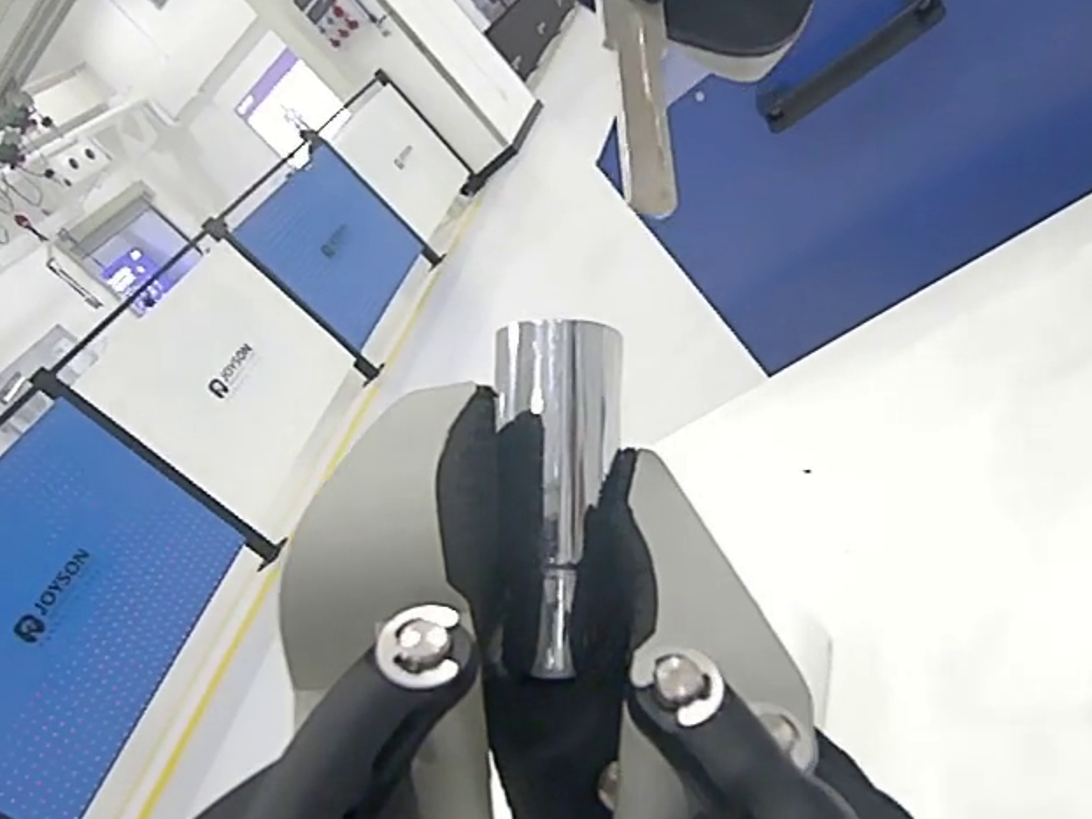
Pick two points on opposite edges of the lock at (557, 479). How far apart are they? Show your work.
Actual size: about 5.2 cm
Endpoints: (557, 318), (557, 677)
Size in the image = 677 - 318 = 359 px
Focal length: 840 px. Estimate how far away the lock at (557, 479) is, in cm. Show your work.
Distance from the camera = focal length * actual size / size in the image = 840 * 5.2 / 359 = 12.2 cm
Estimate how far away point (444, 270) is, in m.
5.517
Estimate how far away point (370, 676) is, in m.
0.089
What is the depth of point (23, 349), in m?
5.511
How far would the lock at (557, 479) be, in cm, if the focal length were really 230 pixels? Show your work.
Distance from the camera = focal length * actual size / size in the image = 230 * 5.2 / 359 = 3.3 cm
